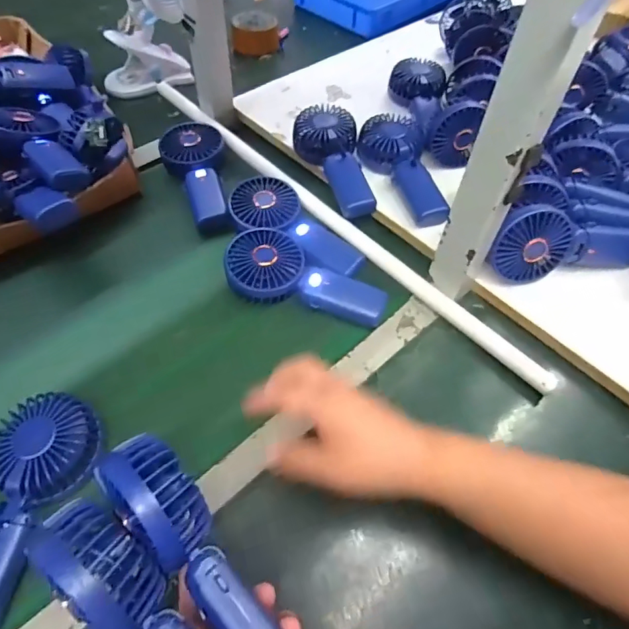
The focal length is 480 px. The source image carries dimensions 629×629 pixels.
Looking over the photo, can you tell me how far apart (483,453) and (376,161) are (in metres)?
0.395

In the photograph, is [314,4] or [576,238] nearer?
[576,238]

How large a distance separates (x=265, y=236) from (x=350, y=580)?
0.337 meters

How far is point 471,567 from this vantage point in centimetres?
40.4

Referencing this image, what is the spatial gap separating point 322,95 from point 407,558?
62.2 cm

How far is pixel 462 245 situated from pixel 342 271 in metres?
0.146

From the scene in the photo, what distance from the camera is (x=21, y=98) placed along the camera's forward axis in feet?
1.948

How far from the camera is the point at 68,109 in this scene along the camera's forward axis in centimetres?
63.4

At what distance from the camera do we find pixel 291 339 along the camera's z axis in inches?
21.86

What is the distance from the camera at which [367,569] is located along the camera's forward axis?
0.405 metres

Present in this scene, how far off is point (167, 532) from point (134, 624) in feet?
0.155

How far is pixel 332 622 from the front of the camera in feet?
1.279

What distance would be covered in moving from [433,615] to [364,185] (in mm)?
430

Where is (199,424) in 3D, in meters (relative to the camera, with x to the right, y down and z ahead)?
(-0.120, 0.111, 0.513)

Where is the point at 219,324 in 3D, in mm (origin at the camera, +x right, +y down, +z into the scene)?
(-106, 9, 534)

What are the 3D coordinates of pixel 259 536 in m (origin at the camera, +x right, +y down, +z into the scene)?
(-0.044, 0.175, 0.404)

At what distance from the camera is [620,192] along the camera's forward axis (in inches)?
21.85

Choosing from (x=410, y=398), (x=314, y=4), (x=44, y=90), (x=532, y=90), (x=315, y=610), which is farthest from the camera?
(x=314, y=4)

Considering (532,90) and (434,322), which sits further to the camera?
(434,322)

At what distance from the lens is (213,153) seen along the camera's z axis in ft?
2.080

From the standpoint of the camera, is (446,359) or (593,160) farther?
(593,160)

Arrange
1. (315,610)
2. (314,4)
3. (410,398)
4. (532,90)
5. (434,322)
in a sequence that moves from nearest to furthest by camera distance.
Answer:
(532,90) < (315,610) < (410,398) < (434,322) < (314,4)

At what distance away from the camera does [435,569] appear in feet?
1.328
